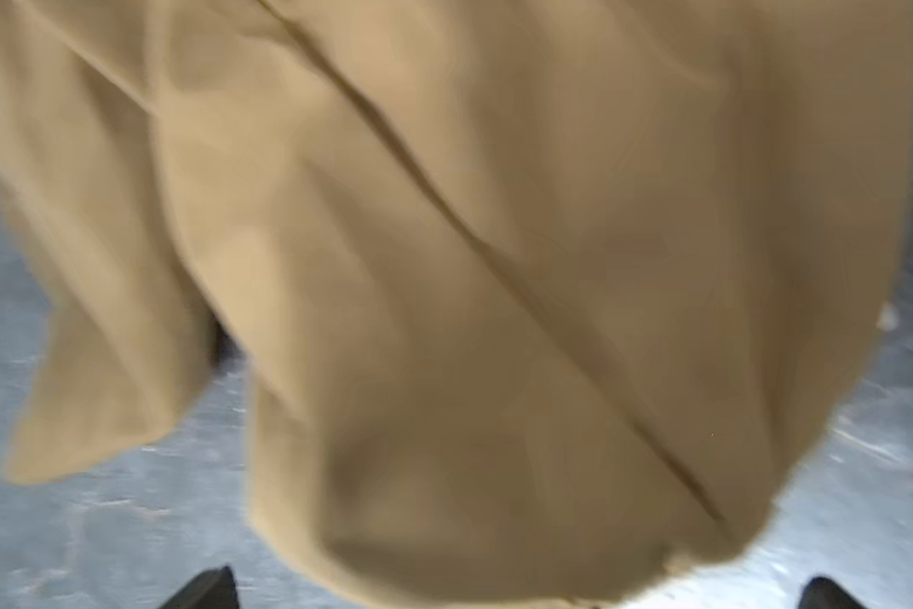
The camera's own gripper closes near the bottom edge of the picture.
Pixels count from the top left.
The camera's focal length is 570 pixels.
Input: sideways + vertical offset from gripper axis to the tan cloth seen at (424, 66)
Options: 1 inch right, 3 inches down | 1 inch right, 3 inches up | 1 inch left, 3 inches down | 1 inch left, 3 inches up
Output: 1 inch left, 3 inches up
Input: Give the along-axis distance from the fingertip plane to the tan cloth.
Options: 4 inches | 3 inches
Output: 3 inches
